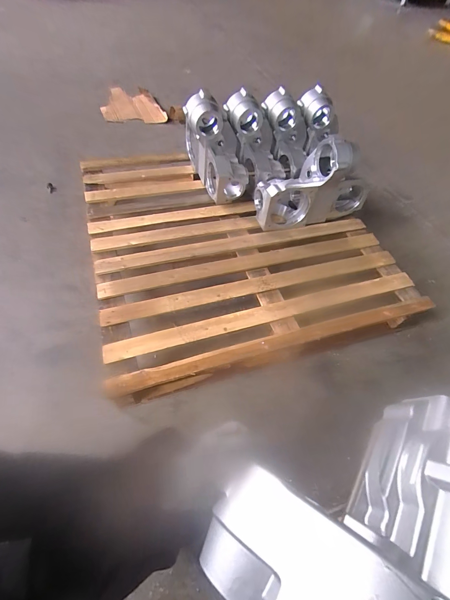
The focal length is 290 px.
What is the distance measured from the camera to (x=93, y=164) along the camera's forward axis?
137.0 cm

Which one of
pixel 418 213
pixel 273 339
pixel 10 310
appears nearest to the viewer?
pixel 273 339

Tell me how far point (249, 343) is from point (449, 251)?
3.860ft

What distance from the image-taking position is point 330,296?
103.3 centimetres

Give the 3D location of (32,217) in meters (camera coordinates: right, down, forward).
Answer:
(-0.877, -0.375, 1.309)

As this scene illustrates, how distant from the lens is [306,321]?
3.102 feet

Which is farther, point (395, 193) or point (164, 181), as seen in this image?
point (395, 193)

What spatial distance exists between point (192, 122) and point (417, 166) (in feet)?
4.426

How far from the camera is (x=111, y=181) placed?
1.292 metres

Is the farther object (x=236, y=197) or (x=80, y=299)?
(x=236, y=197)

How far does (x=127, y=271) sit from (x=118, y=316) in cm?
18.7

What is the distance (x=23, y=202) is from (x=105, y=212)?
0.497 m

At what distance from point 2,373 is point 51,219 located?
735 mm

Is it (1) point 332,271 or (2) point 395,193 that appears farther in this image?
(2) point 395,193

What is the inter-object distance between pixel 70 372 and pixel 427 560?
974mm

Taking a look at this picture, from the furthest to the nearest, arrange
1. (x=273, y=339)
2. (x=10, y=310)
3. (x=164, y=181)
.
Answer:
(x=164, y=181)
(x=10, y=310)
(x=273, y=339)

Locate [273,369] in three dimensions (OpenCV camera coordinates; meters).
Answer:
(0.169, 0.240, 0.999)

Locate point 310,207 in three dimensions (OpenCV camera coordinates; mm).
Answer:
(332, -359, 1117)

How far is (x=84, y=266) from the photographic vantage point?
114.6 cm

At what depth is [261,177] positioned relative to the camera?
114.9 centimetres

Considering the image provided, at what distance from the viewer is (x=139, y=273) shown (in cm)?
101.4

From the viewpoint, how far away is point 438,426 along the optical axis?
0.346m

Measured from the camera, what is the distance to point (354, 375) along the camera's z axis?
1013 millimetres
